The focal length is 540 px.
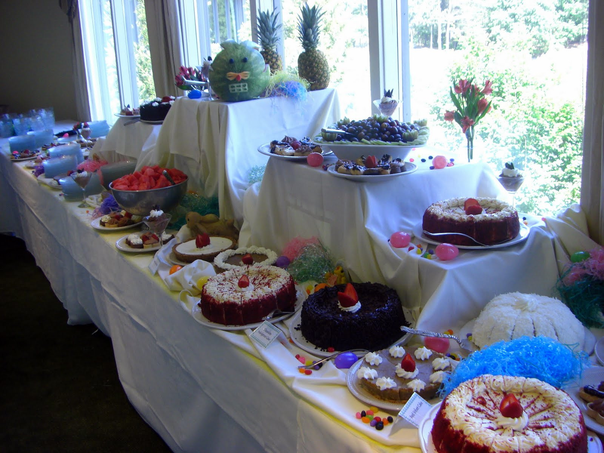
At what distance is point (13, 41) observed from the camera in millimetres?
6012

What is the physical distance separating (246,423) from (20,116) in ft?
14.6

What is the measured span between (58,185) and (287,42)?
1469 mm

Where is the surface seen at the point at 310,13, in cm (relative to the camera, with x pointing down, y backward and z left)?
(-83, -210, -3)

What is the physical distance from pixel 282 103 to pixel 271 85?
0.09 m

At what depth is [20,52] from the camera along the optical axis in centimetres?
604

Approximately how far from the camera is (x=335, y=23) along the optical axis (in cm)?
244

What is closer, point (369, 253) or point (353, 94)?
point (369, 253)

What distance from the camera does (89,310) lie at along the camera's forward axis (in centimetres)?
272

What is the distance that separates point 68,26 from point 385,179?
538cm

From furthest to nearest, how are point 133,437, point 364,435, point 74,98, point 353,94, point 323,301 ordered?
point 74,98 → point 353,94 → point 133,437 → point 323,301 → point 364,435

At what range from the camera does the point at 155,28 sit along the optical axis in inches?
147

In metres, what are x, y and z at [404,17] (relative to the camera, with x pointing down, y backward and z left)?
(-0.82, -2.12, -0.40)

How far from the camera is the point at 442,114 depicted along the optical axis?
2078 mm

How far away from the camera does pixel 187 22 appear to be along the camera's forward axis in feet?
11.6

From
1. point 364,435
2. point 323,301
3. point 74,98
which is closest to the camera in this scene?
point 364,435

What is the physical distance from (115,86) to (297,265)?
445 cm

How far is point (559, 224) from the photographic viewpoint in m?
1.38

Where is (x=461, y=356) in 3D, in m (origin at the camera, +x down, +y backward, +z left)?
(0.28, -1.16, -0.34)

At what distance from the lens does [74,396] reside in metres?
2.27

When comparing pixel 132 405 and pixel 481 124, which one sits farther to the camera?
pixel 132 405

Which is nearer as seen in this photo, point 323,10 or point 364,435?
point 364,435

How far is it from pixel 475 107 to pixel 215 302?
0.92 m
